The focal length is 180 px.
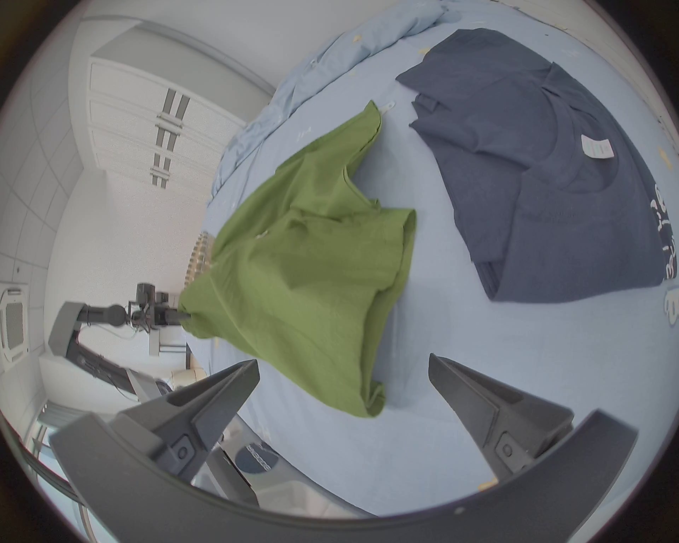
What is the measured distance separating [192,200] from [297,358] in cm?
268.1

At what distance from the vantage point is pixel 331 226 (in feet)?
0.733

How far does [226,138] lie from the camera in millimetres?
1096

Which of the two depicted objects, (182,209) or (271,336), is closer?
(271,336)

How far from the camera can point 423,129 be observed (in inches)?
6.72

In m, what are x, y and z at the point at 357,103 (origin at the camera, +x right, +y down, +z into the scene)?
(0.037, -0.329, 0.279)

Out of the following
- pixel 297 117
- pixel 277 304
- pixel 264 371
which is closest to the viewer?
pixel 277 304

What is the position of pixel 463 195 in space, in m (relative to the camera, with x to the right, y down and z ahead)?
(0.111, -0.068, 0.135)

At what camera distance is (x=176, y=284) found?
247.4 cm

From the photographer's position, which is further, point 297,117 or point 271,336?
point 297,117

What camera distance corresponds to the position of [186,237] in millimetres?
2263

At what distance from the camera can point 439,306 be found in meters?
0.141

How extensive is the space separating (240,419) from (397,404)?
1.196 ft

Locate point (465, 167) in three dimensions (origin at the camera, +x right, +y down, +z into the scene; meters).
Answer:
(0.121, -0.099, 0.138)

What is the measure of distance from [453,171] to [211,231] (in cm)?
97.5

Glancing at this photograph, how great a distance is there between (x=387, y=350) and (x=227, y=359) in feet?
1.325

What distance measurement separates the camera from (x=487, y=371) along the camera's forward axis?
10.4 centimetres

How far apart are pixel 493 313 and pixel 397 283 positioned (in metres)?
0.084

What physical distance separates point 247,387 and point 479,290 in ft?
0.552

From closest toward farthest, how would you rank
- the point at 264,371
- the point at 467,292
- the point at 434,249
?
1. the point at 467,292
2. the point at 434,249
3. the point at 264,371

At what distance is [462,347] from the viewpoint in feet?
0.398

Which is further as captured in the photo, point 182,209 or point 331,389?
point 182,209

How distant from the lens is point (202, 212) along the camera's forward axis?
2100 mm
